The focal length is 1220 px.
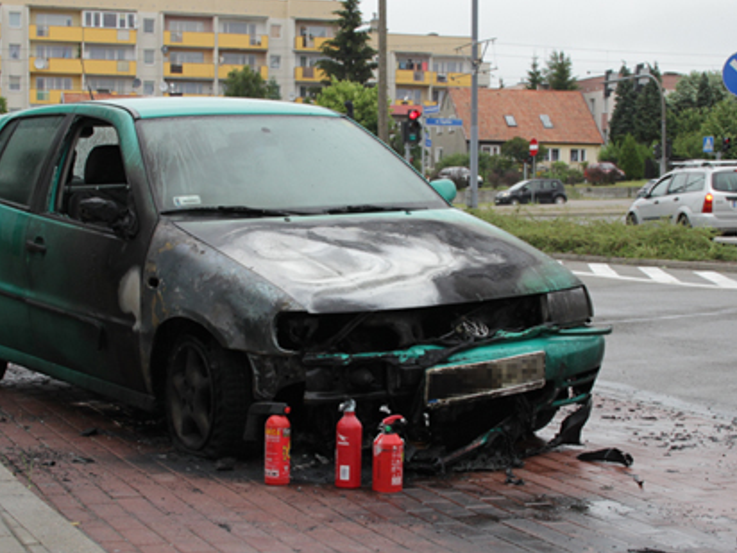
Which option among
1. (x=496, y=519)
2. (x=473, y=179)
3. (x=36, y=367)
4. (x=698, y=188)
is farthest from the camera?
(x=473, y=179)

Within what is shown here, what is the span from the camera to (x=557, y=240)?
2198 cm

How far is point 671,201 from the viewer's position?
25.1 meters

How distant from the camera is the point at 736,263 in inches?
724

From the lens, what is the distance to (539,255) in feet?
18.5

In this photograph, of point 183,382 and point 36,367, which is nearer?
point 183,382

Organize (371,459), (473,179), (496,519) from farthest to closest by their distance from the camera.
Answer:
(473,179) → (371,459) → (496,519)

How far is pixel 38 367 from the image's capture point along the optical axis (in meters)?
6.56

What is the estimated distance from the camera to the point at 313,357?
15.9 feet

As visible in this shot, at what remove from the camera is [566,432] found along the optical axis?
571 cm

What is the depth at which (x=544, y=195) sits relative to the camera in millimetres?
60132

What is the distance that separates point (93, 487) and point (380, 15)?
24.9m

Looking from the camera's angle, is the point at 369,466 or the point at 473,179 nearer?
the point at 369,466

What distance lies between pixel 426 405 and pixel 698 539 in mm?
1148

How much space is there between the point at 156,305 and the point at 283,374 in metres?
0.78

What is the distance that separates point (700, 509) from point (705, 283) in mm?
12029

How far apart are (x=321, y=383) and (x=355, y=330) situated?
0.92ft

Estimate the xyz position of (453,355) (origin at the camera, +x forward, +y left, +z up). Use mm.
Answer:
(4927, -342, -317)

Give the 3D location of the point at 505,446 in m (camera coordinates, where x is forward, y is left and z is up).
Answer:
(5.39, -0.60, -0.75)

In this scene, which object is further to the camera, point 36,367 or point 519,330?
point 36,367

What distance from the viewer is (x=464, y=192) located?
59243 millimetres

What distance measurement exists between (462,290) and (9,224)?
9.69 ft

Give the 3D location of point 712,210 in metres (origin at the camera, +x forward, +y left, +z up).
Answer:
(24.18, -6.78, 1.30)
